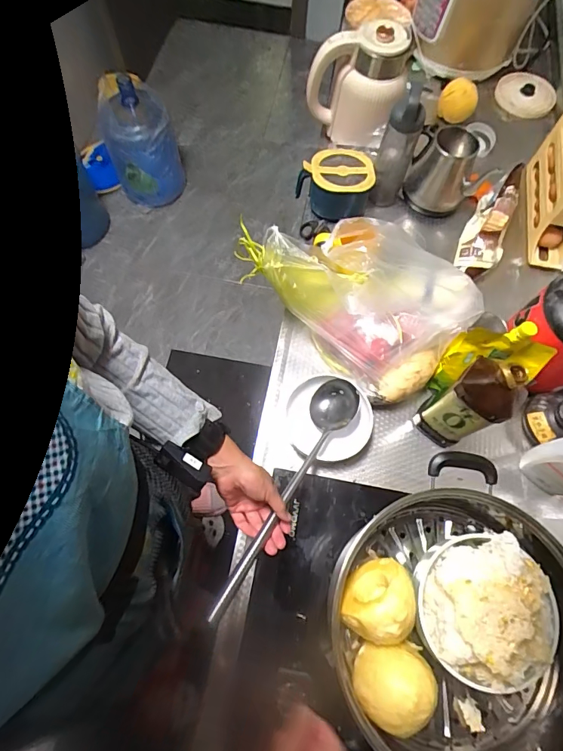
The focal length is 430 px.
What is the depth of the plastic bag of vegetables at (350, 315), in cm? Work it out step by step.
Opposite edges: (240, 220), (436, 367)
True size: about 44.5 cm
Apparent size = sqrt((436 - 240)^2 + (367 - 220)^2) = 245 px
Distance = focal length * true size / apparent size = 430 * 44.5 / 245 = 78.1 cm
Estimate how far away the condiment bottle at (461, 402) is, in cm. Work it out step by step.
Opposite edges: (432, 441), (520, 367)
True size: about 17.7 cm
Apparent size = sqrt((520 - 432)^2 + (441 - 367)^2) = 115 px
Distance = focal length * true size / apparent size = 430 * 17.7 / 115 = 66.2 cm
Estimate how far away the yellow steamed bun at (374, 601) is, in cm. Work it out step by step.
Opposite edges: (378, 557), (378, 645)
True size: about 10.0 cm
Apparent size = 645 - 557 = 88 px
Distance = focal length * true size / apparent size = 430 * 10.0 / 88 = 48.9 cm
